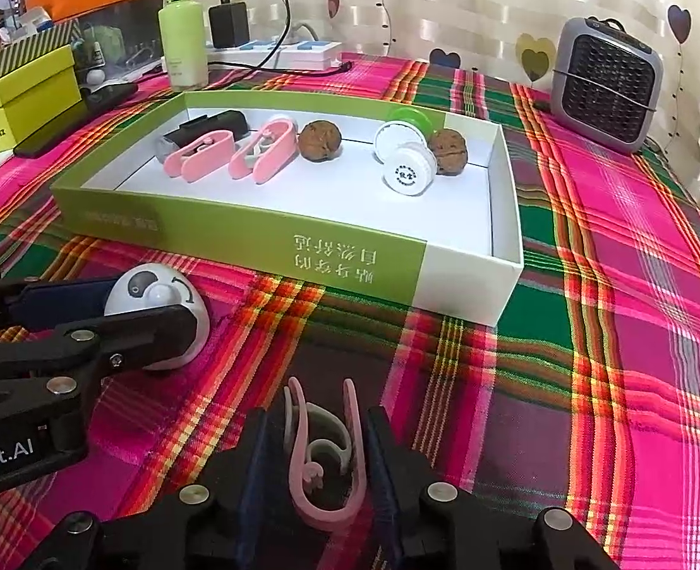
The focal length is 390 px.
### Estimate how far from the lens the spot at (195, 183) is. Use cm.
22.6 centimeters

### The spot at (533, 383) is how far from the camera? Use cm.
13.7 centimeters

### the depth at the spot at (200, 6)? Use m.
0.323 meters

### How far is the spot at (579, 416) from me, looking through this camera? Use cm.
12.7 centimeters

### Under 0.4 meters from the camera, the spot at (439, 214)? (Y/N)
Y

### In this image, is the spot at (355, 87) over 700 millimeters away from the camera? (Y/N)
N

